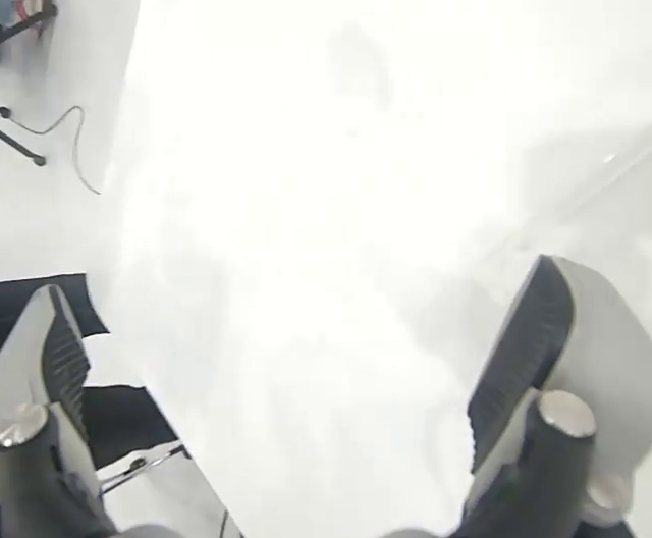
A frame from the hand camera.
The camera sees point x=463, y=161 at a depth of 22 centimetres.
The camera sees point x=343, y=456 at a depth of 29 centimetres.
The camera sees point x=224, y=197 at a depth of 32 centimetres.
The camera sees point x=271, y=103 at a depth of 28 centimetres.
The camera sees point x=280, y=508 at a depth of 33 centimetres.
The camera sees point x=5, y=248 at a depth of 244 centimetres.
